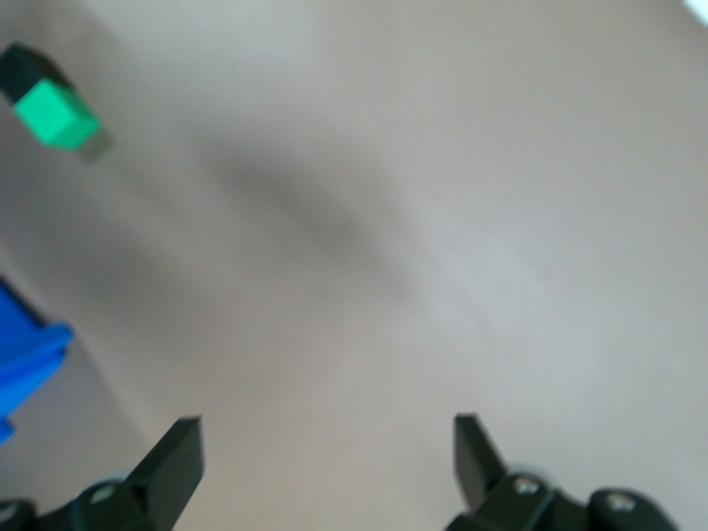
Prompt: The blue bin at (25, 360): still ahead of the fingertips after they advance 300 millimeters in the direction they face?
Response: Nope

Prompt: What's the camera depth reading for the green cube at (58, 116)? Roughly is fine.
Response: Its depth is about 330 millimeters.

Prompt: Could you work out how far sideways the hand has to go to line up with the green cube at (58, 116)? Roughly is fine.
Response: That's 220 millimeters to the left.

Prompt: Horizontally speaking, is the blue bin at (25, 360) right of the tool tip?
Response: Nope

